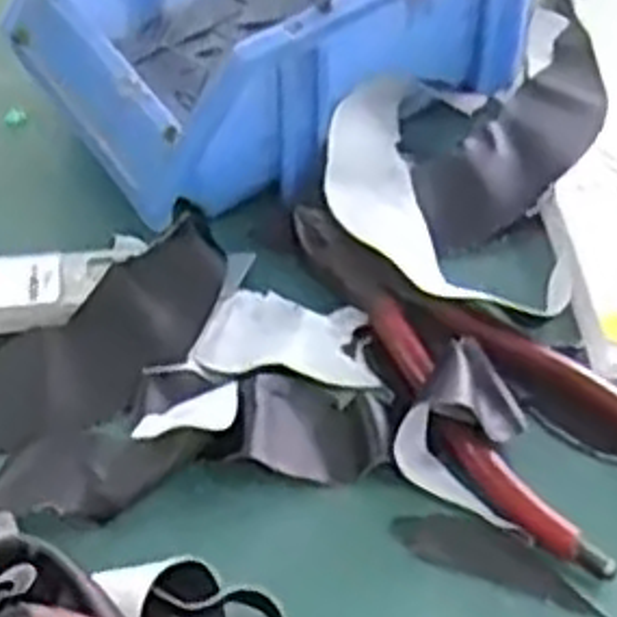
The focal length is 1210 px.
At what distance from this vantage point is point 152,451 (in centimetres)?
36.1

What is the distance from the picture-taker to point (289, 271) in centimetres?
42.4

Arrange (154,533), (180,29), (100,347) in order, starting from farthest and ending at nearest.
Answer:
(180,29), (100,347), (154,533)

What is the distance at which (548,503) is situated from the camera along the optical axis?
0.357 m

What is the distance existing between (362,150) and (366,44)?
38 millimetres

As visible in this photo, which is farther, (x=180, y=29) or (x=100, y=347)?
(x=180, y=29)

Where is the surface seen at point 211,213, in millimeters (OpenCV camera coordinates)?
(-35, -34, 428)

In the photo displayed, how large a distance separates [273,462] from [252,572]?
0.034m

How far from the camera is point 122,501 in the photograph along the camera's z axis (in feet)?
1.164

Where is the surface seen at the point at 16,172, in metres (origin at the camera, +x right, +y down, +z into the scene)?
(-0.115, -0.054, 0.472)

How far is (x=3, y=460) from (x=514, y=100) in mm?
226

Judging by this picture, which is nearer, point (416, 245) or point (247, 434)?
point (247, 434)

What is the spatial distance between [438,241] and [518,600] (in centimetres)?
13.0

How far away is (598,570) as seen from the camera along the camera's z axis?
0.344 meters

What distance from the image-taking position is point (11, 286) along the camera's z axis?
398 millimetres

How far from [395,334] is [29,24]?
182 millimetres

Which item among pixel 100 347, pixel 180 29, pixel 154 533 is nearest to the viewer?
pixel 154 533

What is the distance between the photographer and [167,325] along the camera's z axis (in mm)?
390

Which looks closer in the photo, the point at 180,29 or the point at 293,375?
the point at 293,375

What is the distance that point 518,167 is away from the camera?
1.407ft

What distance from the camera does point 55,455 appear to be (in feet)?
1.201

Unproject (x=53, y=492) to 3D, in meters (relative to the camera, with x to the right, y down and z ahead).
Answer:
(-0.076, 0.055, 0.357)

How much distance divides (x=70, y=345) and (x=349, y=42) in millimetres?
134
